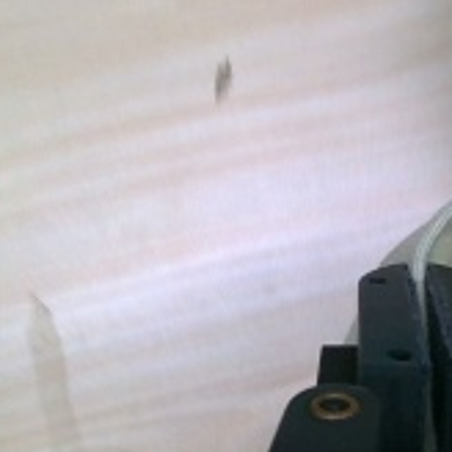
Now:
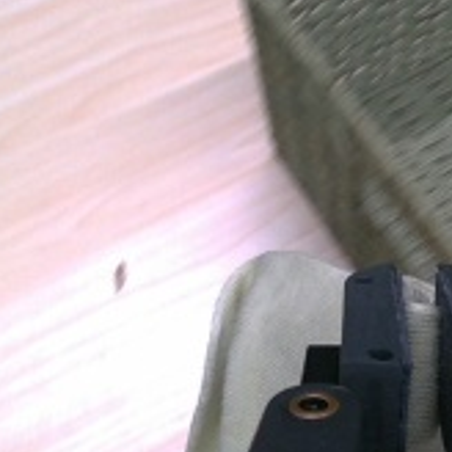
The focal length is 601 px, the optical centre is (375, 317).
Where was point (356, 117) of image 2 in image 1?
out of view
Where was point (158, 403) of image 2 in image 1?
[243, 263]
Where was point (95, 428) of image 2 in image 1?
[149, 276]
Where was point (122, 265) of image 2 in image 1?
[228, 68]
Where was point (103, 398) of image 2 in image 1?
[169, 238]
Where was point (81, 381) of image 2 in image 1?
[144, 208]
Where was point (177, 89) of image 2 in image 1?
out of view
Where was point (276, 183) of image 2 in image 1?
out of view
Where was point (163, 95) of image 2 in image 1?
out of view
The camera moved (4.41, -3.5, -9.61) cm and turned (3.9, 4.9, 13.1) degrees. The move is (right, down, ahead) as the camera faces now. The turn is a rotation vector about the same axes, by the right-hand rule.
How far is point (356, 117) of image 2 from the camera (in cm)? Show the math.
Match in image 1: out of view, so can't triangulate
Depth by eye ≈ 22.0 cm
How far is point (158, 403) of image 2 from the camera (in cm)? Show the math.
Match in image 1: (243, 263)
Lens distortion: small
Corrected for the turn = (243, 263) rotated by (-3.9, -4.9, -13.1) degrees = (184, 341)
Parallax in y = 341 - 403 = -62 px
Pixels from centre = 341 - 317 = 24 px
Depth = (focal length * move down - pixels from centre * move ahead) / parallax = (601 * (-3.5) - 24 * (-9.61)) / (-62) = (-2103.5 - (-230.64)) / (-62) = -1872.86 / (-62) = 30.2 cm
